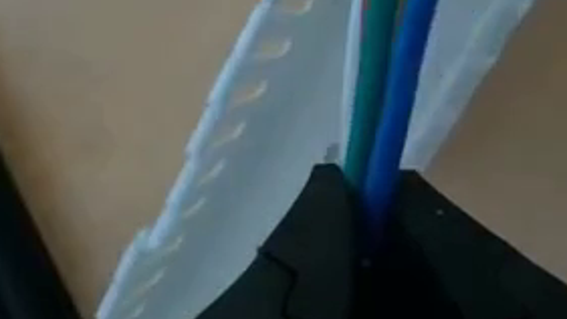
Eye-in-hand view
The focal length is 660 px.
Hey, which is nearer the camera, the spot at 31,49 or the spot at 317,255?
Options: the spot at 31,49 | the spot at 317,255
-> the spot at 317,255
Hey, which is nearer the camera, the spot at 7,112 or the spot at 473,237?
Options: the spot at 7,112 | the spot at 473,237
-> the spot at 473,237
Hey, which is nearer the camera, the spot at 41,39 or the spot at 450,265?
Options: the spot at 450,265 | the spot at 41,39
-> the spot at 450,265
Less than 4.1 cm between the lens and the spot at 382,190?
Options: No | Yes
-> No
